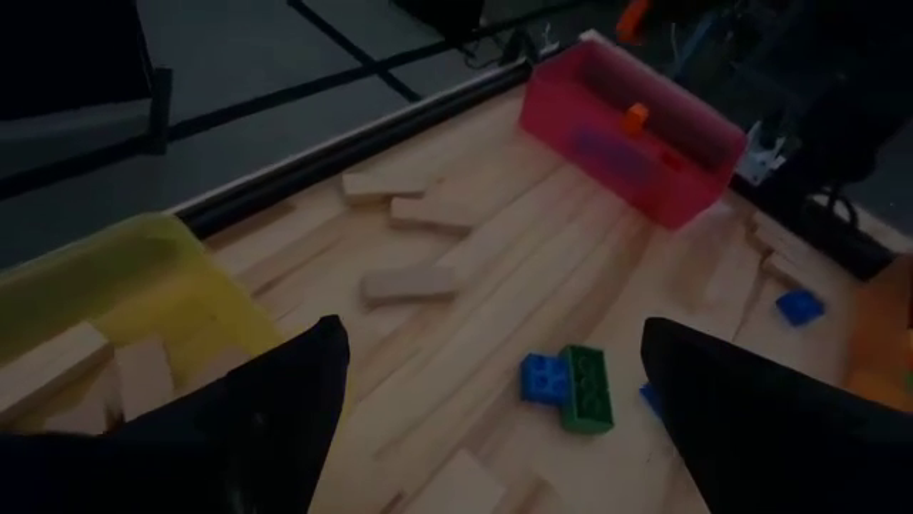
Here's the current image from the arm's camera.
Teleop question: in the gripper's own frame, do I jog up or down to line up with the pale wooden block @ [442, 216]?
Move the gripper down.
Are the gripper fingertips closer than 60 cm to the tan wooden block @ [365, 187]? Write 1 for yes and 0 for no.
1
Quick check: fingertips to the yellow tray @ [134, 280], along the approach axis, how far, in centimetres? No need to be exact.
Roughly 19 cm ahead of the tips.
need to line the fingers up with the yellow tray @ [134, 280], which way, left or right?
That's left.
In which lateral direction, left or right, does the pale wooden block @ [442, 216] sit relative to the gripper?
Hmm, left.
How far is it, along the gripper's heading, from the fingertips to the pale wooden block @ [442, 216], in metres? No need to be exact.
0.32 m from the fingertips.
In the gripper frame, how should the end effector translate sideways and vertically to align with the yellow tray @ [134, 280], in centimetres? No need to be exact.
The gripper should go 23 cm to the left and 6 cm down.
